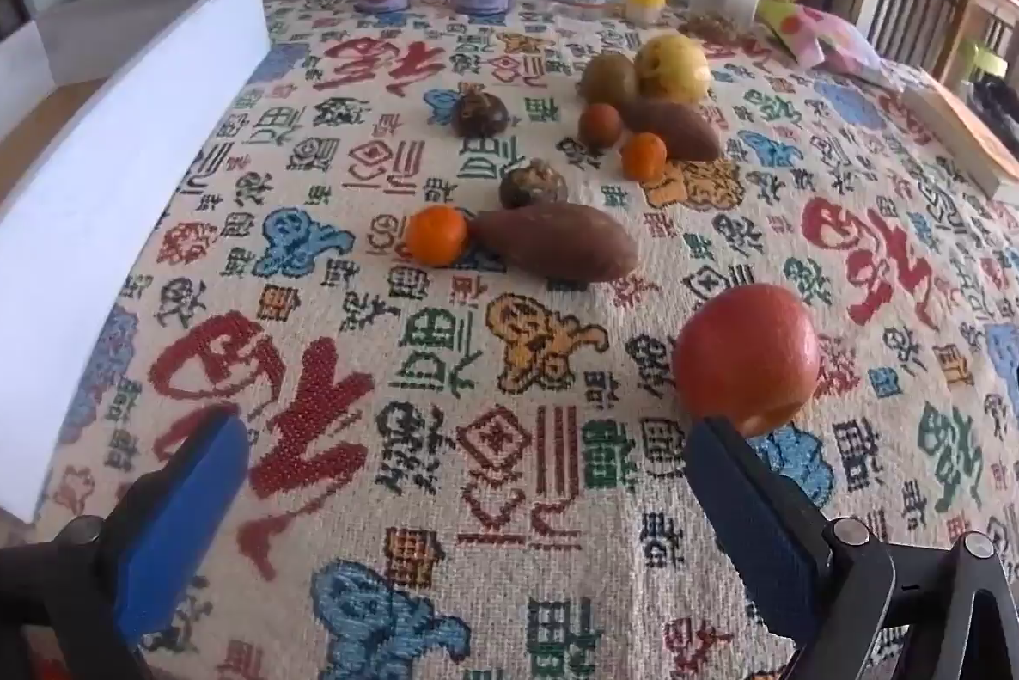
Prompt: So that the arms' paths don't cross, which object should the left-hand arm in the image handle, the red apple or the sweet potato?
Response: The sweet potato.

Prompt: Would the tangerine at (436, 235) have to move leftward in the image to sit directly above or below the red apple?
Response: No.

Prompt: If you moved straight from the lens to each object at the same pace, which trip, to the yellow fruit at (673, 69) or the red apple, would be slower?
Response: The yellow fruit.

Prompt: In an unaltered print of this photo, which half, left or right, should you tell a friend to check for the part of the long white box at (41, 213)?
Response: Left.

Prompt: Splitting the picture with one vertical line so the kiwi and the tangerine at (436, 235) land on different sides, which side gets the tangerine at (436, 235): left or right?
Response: Left.

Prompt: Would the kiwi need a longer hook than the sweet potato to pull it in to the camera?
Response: Yes.

